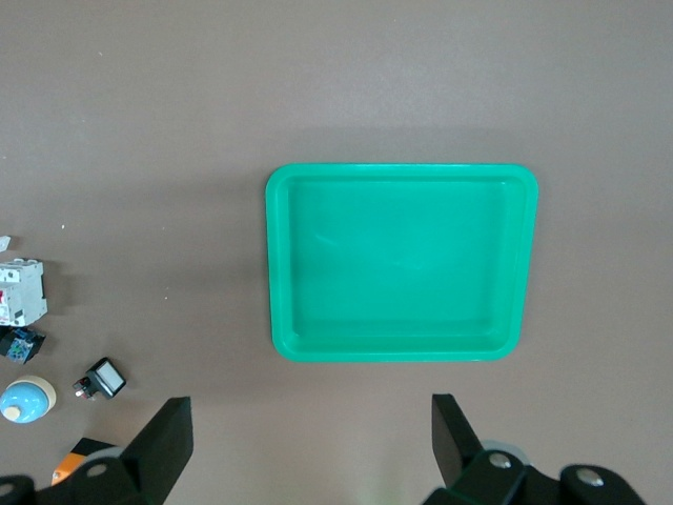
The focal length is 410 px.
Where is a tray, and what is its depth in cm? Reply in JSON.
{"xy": [398, 262], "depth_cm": 54.3}
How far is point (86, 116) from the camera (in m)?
0.49
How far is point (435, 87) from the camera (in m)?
0.48
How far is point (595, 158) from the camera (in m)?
0.51
